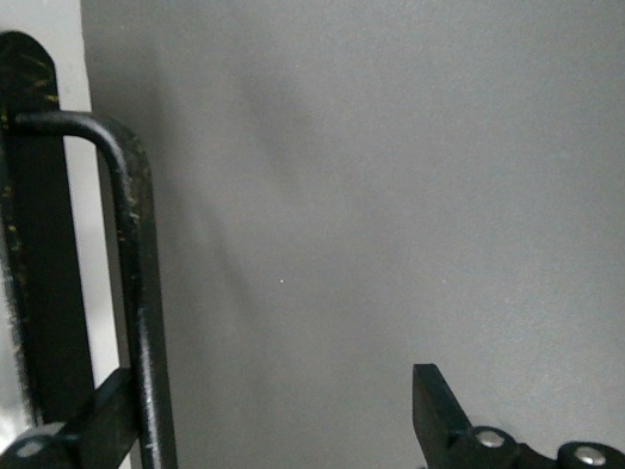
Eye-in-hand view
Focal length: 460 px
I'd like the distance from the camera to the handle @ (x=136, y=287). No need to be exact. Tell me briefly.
I'd estimate 12 centimeters.
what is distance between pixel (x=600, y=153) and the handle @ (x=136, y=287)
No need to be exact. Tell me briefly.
It's about 26 centimeters.
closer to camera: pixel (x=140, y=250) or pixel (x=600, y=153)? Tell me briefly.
Pixel (x=140, y=250) is nearer.
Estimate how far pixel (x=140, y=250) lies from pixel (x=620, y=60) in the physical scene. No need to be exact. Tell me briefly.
Best guess: 27 centimeters.
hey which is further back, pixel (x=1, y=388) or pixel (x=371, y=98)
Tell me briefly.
I think pixel (x=371, y=98).
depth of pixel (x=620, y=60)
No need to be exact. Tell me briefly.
I'd estimate 25 centimeters.
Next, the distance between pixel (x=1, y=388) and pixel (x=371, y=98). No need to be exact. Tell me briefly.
Somewhere around 22 centimeters.
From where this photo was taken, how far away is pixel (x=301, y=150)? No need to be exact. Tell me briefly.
Close to 27 centimeters.
